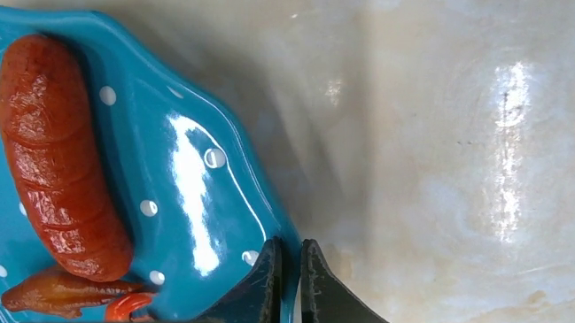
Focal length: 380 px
If the sausage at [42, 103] were shoved to the right across the picture, would it head toward the edge or the middle? Answer: the middle
If this photo were cut into a left photo and a right photo, which one, right or left, would the sausage mostly fit into? Answer: left
